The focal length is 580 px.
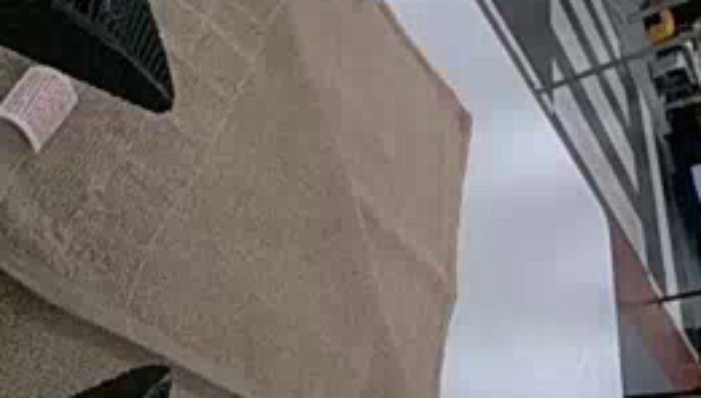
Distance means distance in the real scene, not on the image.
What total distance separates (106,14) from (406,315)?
0.957 feet

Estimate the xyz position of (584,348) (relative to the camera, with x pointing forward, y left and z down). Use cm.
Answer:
(68.2, -28.7, 18.3)

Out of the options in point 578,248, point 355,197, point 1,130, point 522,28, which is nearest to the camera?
point 1,130

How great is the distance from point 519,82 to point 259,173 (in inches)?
19.30

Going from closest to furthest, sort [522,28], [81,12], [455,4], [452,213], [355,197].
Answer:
[81,12] < [355,197] < [452,213] < [455,4] < [522,28]

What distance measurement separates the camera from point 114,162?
0.843 ft

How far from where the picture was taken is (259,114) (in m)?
0.335

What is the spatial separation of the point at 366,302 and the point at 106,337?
6.83 inches

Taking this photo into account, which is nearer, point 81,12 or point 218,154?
point 81,12

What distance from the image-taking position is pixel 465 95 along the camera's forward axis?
0.582 meters

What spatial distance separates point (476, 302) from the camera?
1.625 feet

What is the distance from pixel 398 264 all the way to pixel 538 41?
3.995 m

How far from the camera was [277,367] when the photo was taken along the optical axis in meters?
0.295

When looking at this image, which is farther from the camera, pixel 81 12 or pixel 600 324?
pixel 600 324

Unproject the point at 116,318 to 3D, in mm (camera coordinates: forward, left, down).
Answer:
(236, 93, 48)

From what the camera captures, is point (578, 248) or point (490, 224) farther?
point (578, 248)

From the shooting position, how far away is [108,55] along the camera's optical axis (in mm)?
163

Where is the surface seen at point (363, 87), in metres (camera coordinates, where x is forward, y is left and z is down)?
(0.430, -0.011, -0.081)

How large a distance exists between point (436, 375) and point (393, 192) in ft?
0.451

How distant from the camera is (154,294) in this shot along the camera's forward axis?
25.3 centimetres

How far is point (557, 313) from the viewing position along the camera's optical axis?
64.2 cm

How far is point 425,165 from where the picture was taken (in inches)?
18.64

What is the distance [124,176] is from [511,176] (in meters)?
0.458
